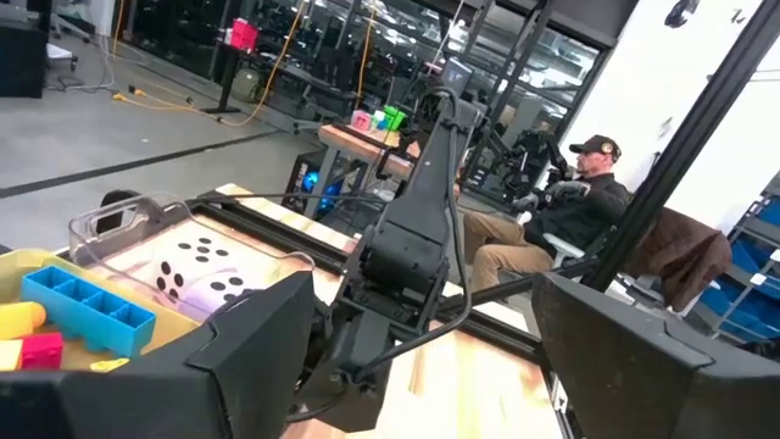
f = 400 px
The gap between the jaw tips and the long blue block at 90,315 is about 43.1 cm.
